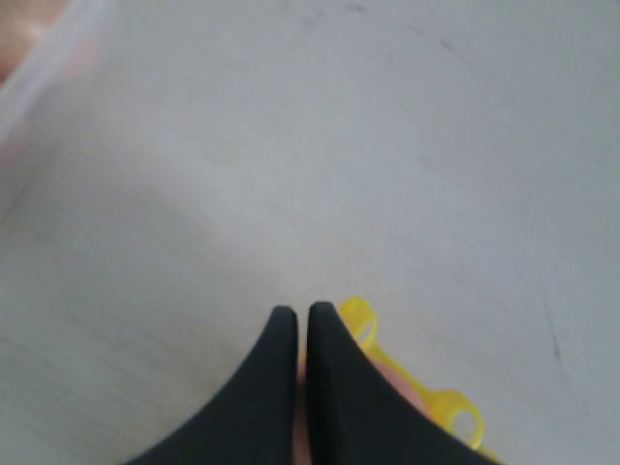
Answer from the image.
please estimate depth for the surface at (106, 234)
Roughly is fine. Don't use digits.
One hundred seventy-six millimetres
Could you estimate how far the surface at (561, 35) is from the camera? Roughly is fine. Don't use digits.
Two hundred eighty millimetres
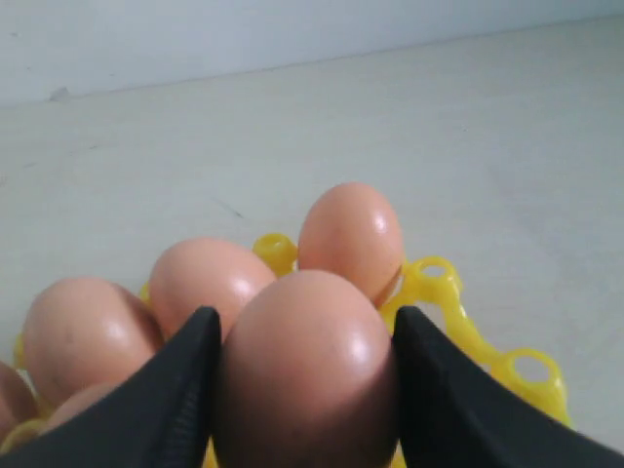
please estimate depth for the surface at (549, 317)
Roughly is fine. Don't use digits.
Two hundred eleven millimetres
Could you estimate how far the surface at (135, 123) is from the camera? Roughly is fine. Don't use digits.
Four hundred nine millimetres
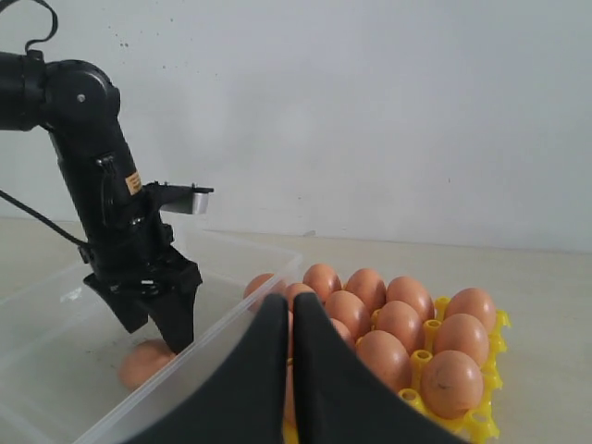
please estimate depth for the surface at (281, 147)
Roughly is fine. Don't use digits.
Six hundred ninety millimetres
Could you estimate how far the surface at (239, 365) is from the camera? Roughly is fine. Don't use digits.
Eighty-one millimetres
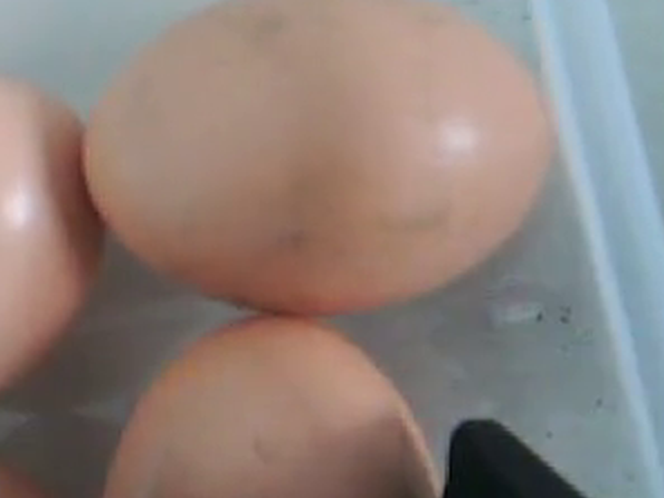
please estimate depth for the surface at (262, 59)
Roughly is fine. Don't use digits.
One hundred twenty millimetres
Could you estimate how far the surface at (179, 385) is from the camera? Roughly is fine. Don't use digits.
One hundred twenty-seven millimetres
